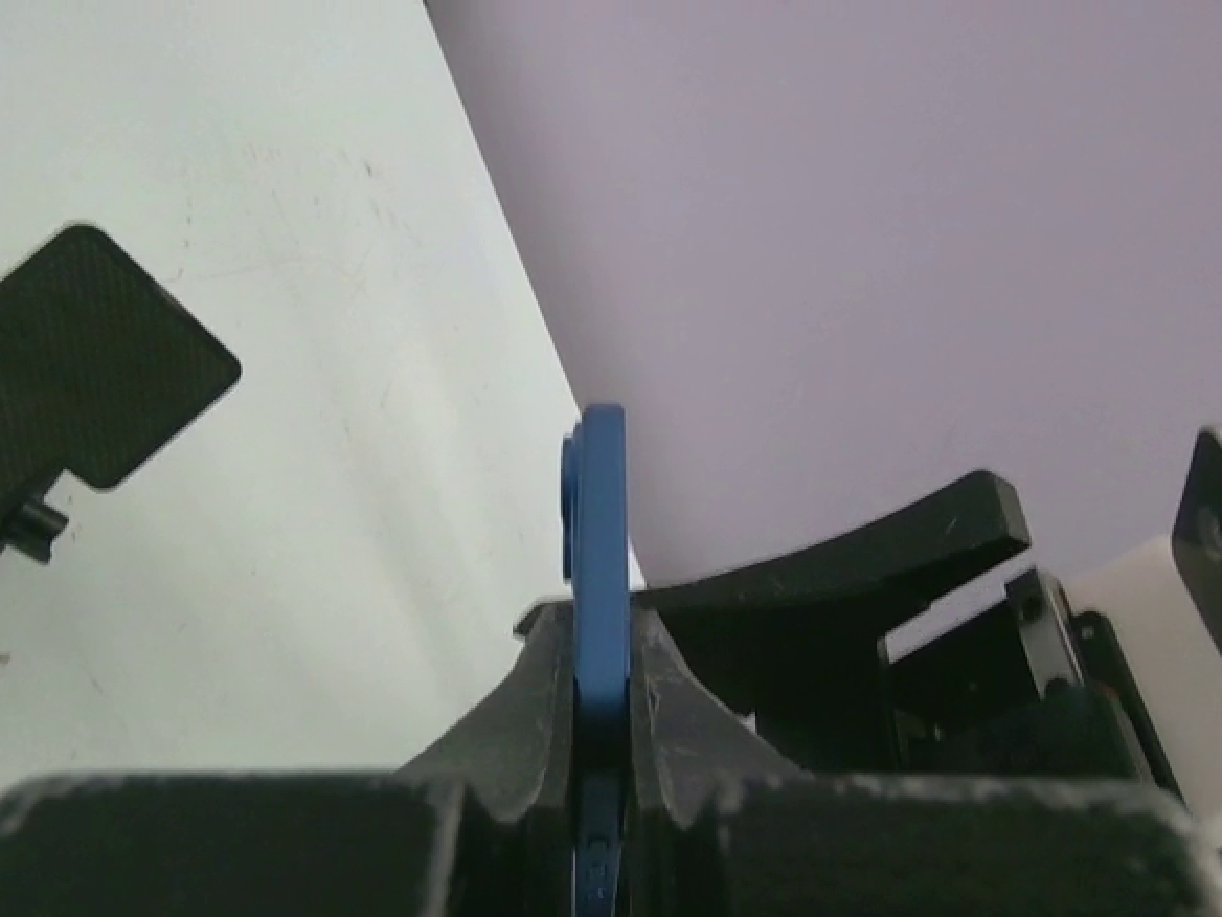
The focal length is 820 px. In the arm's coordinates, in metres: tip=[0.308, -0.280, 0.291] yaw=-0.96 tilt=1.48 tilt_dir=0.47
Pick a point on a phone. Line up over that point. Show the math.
Phone: at (601, 526)
Spot straight below the gripper: left of the picture
Error right in the picture ~ -0.035 m, after correcting for the viewing angle (in raw pixels, the point is right of the landing spot)
Error up in the picture ~ -0.006 m
Picture right, in the arm's axes = (cos(yaw), sin(yaw)) = (cos(-0.96), sin(-0.96)) = (0.574, -0.819)
Picture up, in the arm's axes = (-sin(yaw), cos(yaw)) = (0.819, 0.574)
Move = error right * picture right + error up * picture up = -0.035 * (0.574, -0.819) + (-0.006) * (0.819, 0.574) = (-0.025, 0.025) m
Goal = tip + move = (0.308, -0.280) + (-0.025, 0.025) = (0.283, -0.255) m
Length of the move = sqrt((-0.025)**2 + 0.025**2) = 0.035 m
Already lined up (within 0.02 m)? 0.035 >= 0.02, so no
